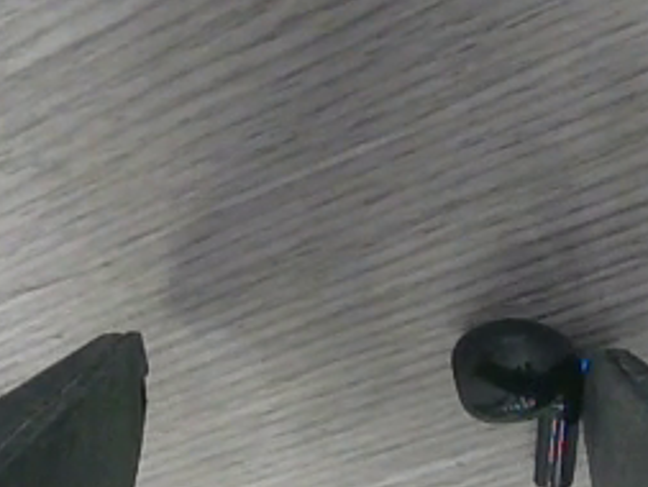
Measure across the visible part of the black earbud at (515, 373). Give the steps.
Actual size ≈ 2.3 cm
Edges: (474, 329), (577, 439)
Size in the image = sqrt((577 - 474)^2 + (439 - 329)^2) = 151 px
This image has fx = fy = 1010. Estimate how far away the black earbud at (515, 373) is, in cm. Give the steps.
Distance = focal length * actual size / size in the image = 1010 * 2.3 / 151 = 15.4 cm
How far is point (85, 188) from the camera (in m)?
0.153
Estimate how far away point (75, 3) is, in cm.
14.2
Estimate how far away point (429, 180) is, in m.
0.143
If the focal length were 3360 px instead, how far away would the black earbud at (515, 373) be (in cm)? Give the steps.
Distance = focal length * actual size / size in the image = 3360 * 2.3 / 151 = 51.2 cm
